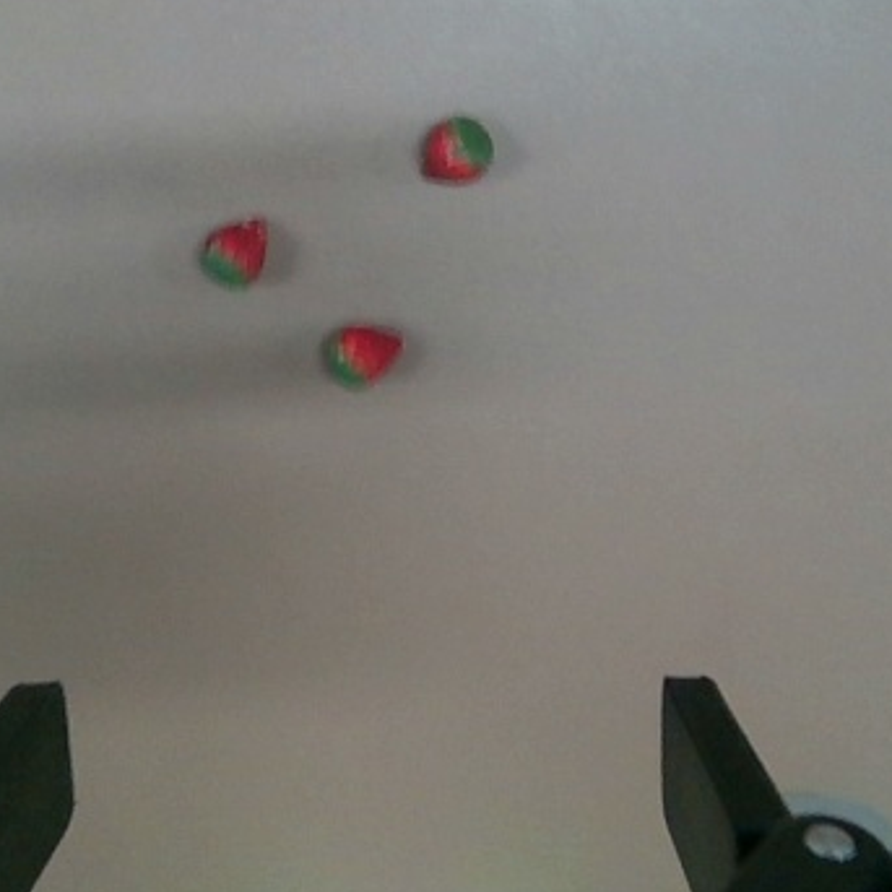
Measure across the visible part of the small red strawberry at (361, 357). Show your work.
True size ≈ 3.6 cm
Endpoints: (326, 357), (396, 357)
Size in the image = 396 − 326 = 70 px
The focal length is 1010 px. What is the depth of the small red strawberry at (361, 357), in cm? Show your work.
Depth = focal length × true size ÷ size in the image = 1010 × 3.6 ÷ 70 = 51.9 cm
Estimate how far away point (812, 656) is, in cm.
58.3
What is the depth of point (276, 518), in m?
0.562
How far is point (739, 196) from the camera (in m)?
0.508
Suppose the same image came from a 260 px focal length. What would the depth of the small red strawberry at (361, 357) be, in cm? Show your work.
Depth = focal length × true size ÷ size in the image = 260 × 3.6 ÷ 70 = 13.4 cm
